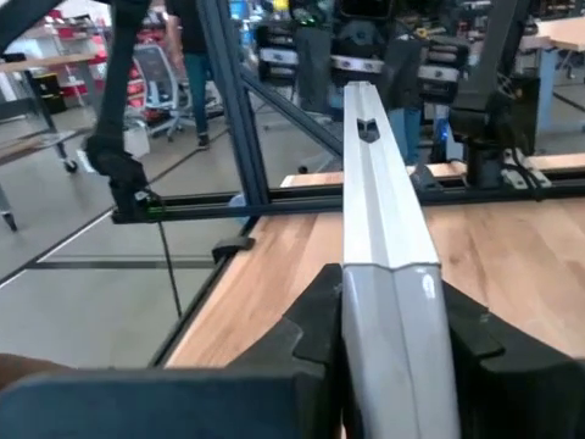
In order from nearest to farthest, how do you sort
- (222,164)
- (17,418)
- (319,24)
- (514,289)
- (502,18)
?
(17,418), (319,24), (514,289), (502,18), (222,164)

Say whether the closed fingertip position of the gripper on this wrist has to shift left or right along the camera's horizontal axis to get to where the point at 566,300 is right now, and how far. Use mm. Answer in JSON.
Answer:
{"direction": "right", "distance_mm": 243}

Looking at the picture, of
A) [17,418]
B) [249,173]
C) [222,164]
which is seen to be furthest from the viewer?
[222,164]

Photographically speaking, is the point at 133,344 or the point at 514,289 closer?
the point at 514,289

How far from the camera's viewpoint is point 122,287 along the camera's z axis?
1923 millimetres

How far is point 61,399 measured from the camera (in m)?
0.038

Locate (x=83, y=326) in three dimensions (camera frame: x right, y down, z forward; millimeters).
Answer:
(-850, 437, 1701)

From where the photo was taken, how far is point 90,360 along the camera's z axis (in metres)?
1.498

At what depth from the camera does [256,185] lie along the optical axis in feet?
2.100

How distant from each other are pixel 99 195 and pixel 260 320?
312.9 cm

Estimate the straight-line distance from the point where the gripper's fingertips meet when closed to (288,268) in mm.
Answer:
398

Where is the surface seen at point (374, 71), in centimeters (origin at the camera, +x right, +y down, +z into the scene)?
(7.0, -12.6, 33.1)

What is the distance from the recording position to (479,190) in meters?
0.562

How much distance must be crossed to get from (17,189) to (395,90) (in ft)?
13.738

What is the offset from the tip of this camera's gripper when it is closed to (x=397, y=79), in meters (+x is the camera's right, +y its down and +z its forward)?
(0.065, -0.131, 0.206)

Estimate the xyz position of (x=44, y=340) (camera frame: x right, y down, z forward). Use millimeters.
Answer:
(-978, 481, 1660)

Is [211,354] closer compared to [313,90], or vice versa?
[313,90]

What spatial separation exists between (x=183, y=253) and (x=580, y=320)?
6.266 ft

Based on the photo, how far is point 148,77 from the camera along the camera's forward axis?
3966 mm

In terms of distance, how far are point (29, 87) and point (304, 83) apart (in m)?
3.935

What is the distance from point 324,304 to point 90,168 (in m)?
0.709

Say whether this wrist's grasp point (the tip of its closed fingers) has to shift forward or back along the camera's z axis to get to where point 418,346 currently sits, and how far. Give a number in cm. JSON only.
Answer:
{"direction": "back", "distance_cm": 4.3}

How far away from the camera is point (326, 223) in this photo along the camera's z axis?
0.595 meters

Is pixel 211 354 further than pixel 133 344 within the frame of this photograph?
No

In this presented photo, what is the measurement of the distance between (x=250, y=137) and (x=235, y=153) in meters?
0.036

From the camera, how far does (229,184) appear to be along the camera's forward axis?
9.310 ft

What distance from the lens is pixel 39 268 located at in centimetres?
225.7
